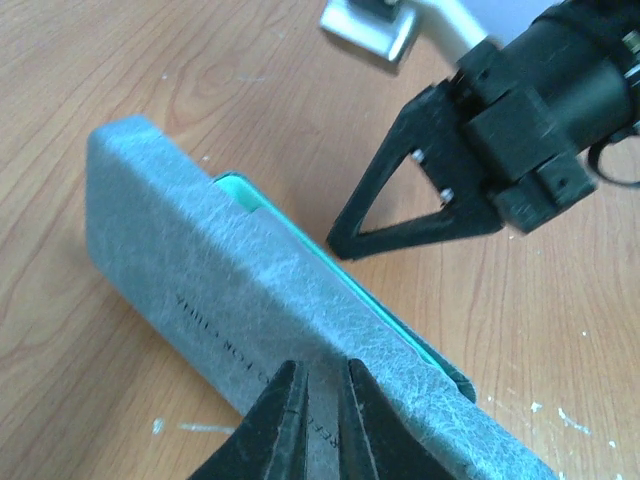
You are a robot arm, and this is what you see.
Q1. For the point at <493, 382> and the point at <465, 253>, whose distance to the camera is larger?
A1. The point at <465, 253>.

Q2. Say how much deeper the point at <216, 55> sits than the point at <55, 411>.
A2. 135 mm.

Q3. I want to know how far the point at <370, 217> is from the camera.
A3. 238 mm.

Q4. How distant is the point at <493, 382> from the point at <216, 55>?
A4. 269 mm.

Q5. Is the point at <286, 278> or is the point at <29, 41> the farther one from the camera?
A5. The point at <29, 41>.

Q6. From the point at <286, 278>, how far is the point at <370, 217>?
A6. 143 mm.

